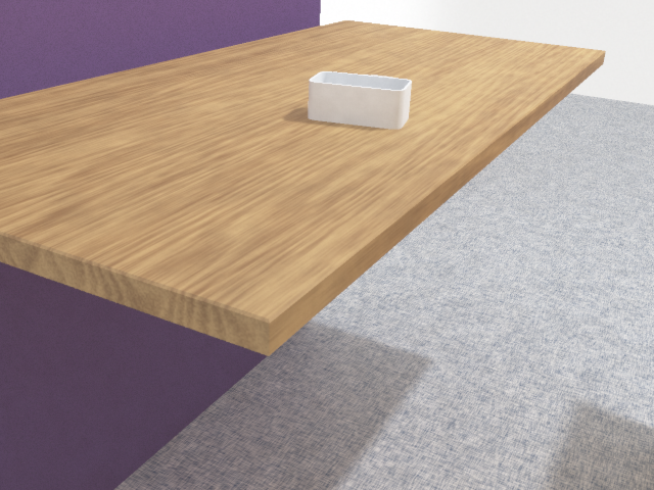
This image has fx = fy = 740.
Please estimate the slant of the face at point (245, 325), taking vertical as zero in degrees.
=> 0 deg
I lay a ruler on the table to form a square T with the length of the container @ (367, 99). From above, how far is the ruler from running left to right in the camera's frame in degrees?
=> 75 deg
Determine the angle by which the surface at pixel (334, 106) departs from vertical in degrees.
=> 0 deg
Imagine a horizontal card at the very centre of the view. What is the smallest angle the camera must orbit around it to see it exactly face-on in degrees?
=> 65 deg
